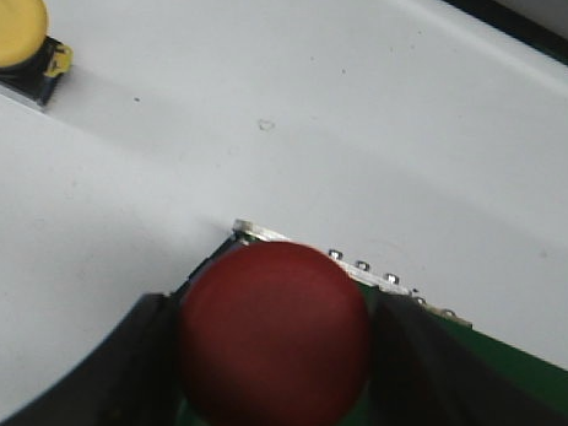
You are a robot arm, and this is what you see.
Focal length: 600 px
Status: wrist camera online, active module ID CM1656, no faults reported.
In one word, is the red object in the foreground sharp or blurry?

Blurry

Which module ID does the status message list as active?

The active module ID is CM1656.

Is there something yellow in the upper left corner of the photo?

Yes, something yellow is partly visible in the upper left corner.

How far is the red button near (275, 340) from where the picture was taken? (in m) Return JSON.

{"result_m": 0.111}

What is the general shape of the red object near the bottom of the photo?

The red object looks roughly round.

